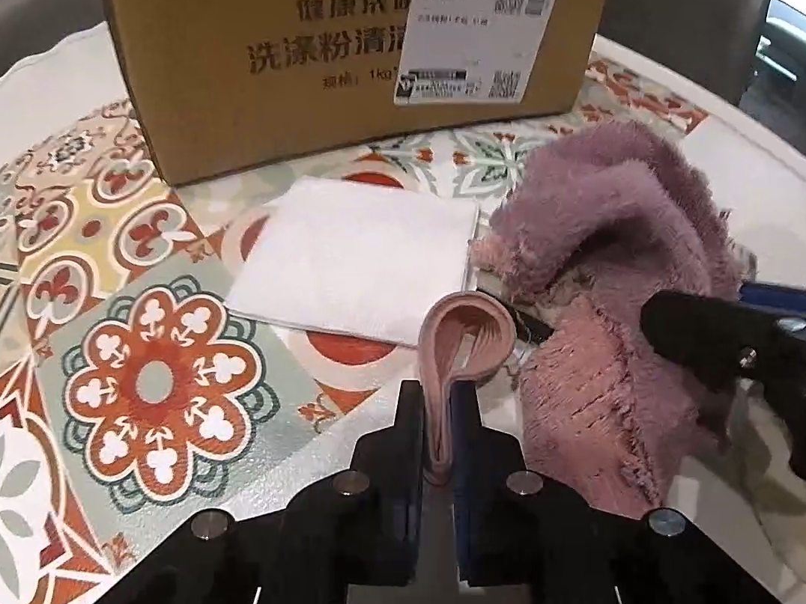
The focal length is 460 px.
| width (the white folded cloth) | 81 mm |
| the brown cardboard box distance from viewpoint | 156 mm |
